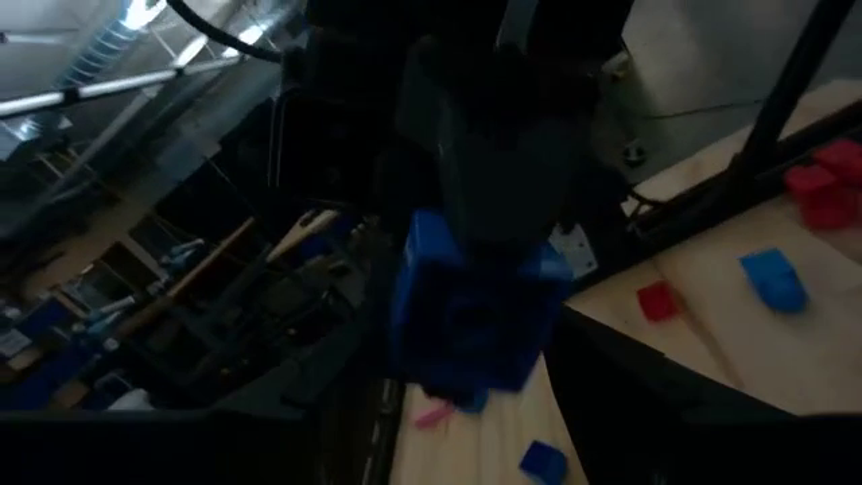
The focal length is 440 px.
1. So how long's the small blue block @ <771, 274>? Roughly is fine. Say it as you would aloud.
two inches
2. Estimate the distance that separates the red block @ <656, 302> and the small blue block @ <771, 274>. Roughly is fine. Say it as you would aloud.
four inches
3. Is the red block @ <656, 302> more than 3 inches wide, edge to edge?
no
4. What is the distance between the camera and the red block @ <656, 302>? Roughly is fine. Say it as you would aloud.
eighteen inches
